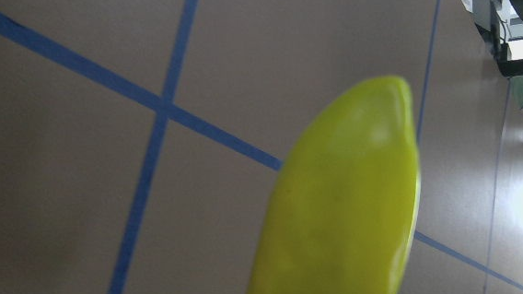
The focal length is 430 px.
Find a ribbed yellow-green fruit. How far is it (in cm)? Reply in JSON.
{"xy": [333, 251], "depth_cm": 10.1}
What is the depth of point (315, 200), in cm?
10.4
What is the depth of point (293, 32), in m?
0.378
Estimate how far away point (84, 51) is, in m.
0.241
